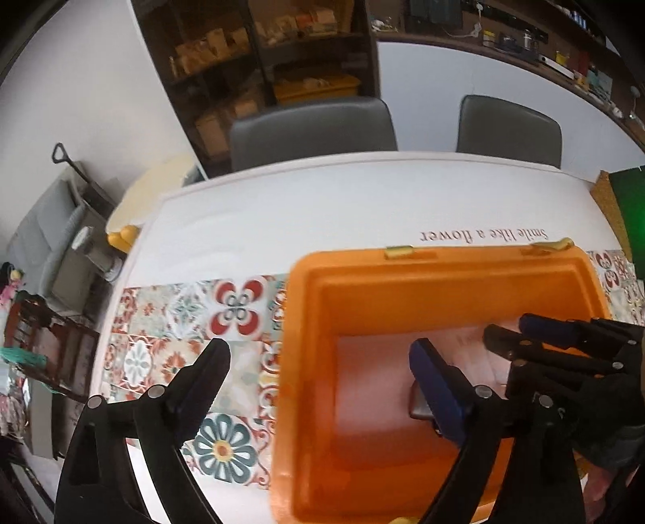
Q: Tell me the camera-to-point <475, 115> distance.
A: 41.4 centimeters
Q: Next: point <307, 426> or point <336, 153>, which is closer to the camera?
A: point <307, 426>
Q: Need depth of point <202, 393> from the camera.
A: 8.1 centimeters
